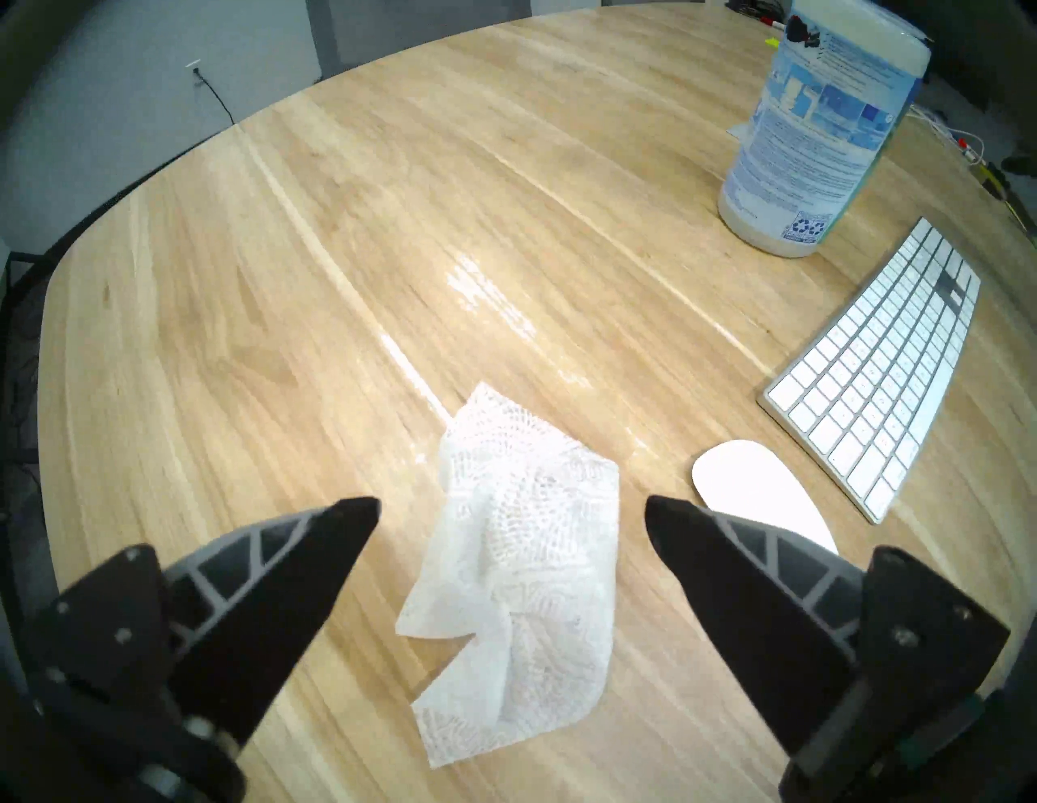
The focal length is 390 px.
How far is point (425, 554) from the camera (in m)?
0.210
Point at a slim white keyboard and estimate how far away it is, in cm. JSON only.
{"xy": [858, 400], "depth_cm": 24.5}
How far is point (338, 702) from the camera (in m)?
0.175
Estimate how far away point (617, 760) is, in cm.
16.4
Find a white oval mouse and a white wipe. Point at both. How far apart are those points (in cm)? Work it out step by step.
White oval mouse: at (739, 478), depth ≈ 21.6 cm
White wipe: at (520, 559), depth ≈ 20.1 cm
Offset across the image ≈ 13.1 cm
Depth offset = 21.6 − 20.1 = 1.5 cm
Distance = √(offset across the image² + depth offset²) = √(13.1² + 1.5²) = 13.2 cm
